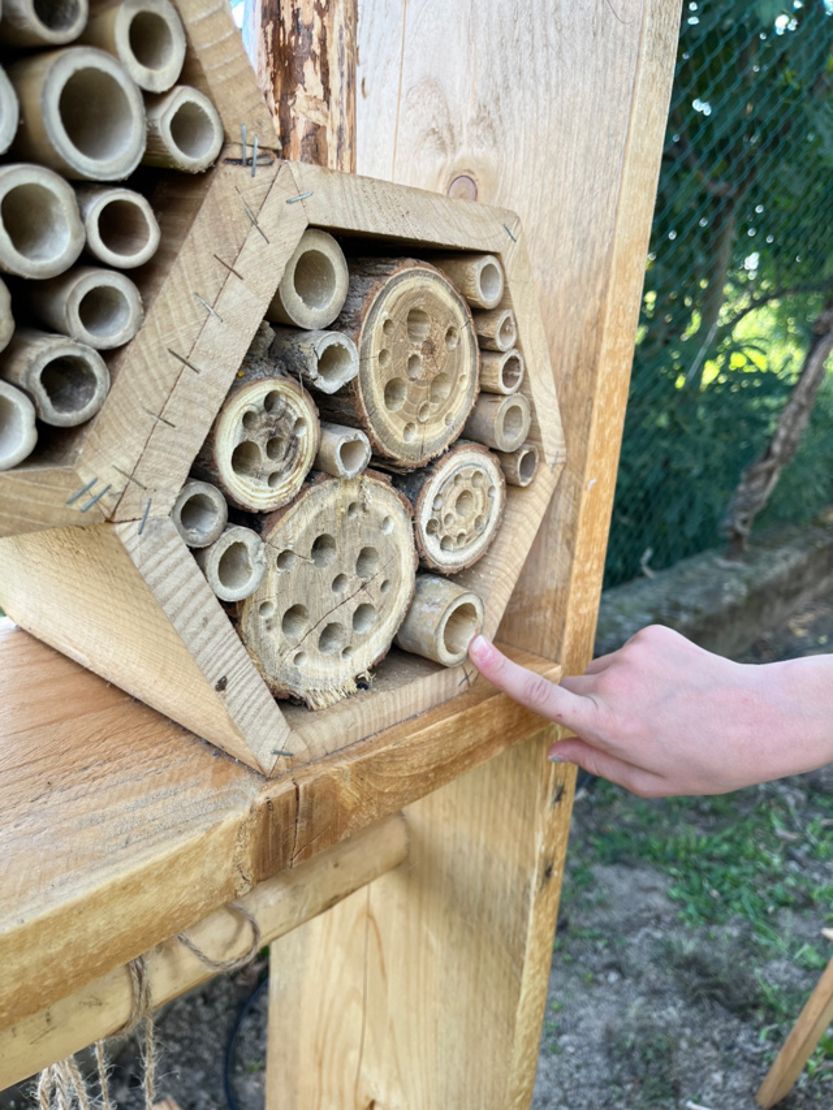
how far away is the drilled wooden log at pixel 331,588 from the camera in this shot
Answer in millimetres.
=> Around 396mm.
